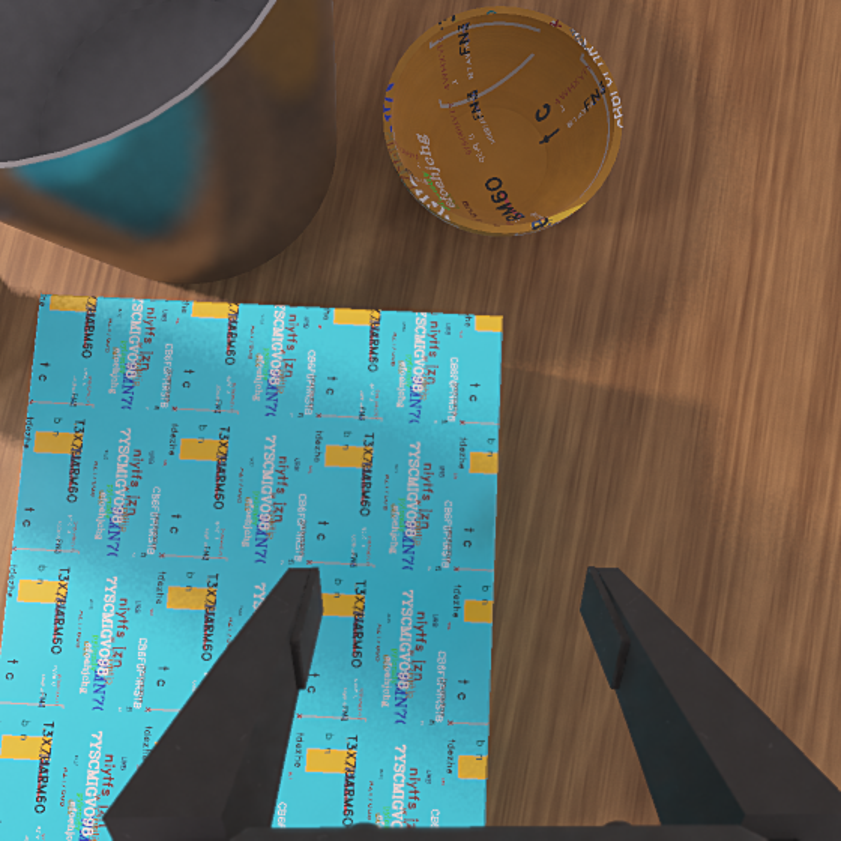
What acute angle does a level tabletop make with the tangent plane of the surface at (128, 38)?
~0 degrees.
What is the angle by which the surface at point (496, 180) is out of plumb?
~90 degrees.
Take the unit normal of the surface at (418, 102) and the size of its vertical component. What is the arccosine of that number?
~51 degrees.
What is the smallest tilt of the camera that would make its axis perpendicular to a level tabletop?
~5 degrees.
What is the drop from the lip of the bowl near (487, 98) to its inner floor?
~1.2 in.
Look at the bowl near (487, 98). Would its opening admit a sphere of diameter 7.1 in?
No.
